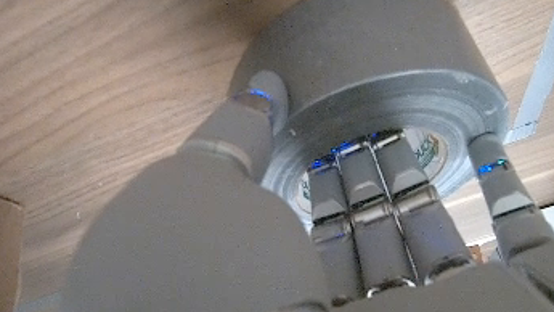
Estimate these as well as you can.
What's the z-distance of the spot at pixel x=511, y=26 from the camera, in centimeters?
Roughly 16.6 cm.
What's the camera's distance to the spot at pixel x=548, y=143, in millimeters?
Roughly 253 mm from the viewpoint.
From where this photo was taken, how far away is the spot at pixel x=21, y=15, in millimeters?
About 135 mm.
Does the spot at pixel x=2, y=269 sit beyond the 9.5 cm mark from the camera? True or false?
True.
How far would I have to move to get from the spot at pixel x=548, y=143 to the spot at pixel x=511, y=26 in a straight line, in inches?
It's about 5.3 in.
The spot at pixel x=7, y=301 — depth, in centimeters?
I'd say 21.0 cm.
